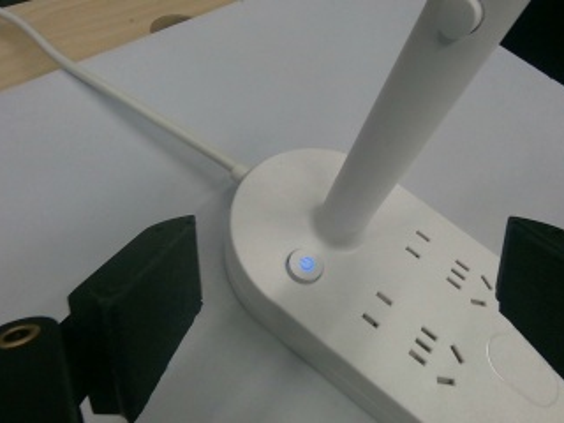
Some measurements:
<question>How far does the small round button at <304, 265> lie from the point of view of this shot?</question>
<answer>165 millimetres</answer>
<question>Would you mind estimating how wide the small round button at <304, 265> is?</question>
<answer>15 millimetres</answer>
